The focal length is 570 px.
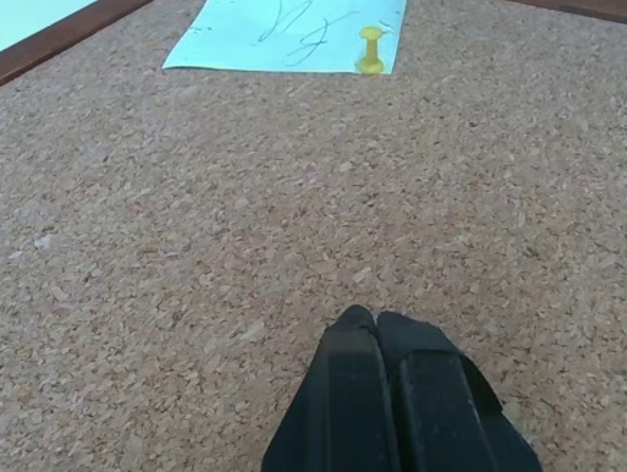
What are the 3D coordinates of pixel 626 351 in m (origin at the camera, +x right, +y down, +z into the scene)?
(0.055, 0.020, 0.097)

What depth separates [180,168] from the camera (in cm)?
14.9

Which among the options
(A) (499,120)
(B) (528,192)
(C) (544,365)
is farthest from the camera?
(A) (499,120)

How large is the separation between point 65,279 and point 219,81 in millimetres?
81

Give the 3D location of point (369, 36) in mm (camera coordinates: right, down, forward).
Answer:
(18, -62, 183)

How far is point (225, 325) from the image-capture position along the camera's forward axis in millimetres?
111

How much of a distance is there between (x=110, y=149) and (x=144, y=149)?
0.033 feet

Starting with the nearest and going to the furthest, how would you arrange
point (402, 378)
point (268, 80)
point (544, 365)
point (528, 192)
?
1. point (402, 378)
2. point (544, 365)
3. point (528, 192)
4. point (268, 80)

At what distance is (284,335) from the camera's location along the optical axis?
10.8cm

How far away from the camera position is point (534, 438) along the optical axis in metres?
0.088

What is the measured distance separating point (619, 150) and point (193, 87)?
0.119m

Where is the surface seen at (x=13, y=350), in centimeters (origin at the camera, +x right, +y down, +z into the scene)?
(-6.0, 2.3, 11.3)

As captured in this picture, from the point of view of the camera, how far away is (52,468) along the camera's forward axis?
94 mm

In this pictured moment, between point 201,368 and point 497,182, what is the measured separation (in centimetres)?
7.8

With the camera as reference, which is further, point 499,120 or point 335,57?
point 335,57

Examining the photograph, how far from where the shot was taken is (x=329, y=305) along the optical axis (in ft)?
0.366

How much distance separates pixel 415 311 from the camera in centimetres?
10.8

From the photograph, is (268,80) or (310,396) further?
(268,80)

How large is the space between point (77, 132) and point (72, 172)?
2.0cm

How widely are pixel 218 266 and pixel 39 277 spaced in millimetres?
41

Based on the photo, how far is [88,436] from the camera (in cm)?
9.7

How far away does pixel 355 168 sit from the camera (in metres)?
0.140

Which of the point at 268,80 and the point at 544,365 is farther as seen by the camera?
the point at 268,80
